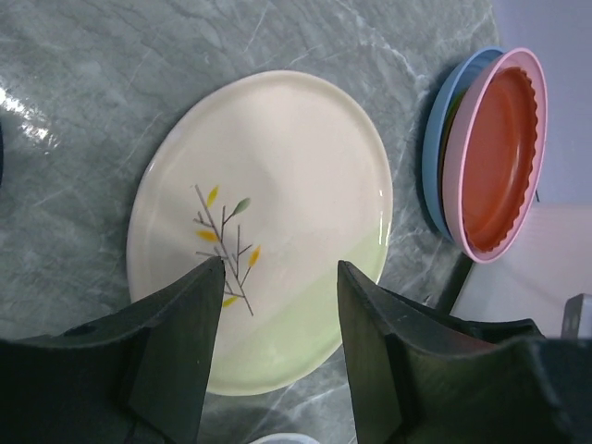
When you look at this picture and think about how far things are from the camera, which would you say is nearer, pixel column 555, row 55 or pixel column 333, row 388? Reply in plain English.
Answer: Comparing pixel column 555, row 55 and pixel column 333, row 388, the smaller distance from the camera belongs to pixel column 333, row 388.
Quick check: how far is pixel column 333, row 388 from pixel column 459, row 14? Reply in plain English.
Answer: Between pixel column 333, row 388 and pixel column 459, row 14, the distance is 36.8cm.
Camera distance of pixel column 203, row 126? Reply in plain English.
Answer: From where the picture was taken, pixel column 203, row 126 is about 19.5cm away.
How far does pixel column 513, row 16 lie from the point of view of this shot? Reply in plain English.
Answer: Looking through the camera, pixel column 513, row 16 is about 38.7cm away.
How far does pixel column 284, row 278 lie from the point of view of this shot? Reply in plain English.
Answer: The range from the camera to pixel column 284, row 278 is 25.4cm.
Camera-to-pixel column 459, row 14 range? Reply in plain English.
Answer: The z-distance from the camera to pixel column 459, row 14 is 34.0cm.
Give me the range from the camera to pixel column 499, row 129. Reply in plain English.
Answer: From where the picture was taken, pixel column 499, row 129 is about 37.7cm away.
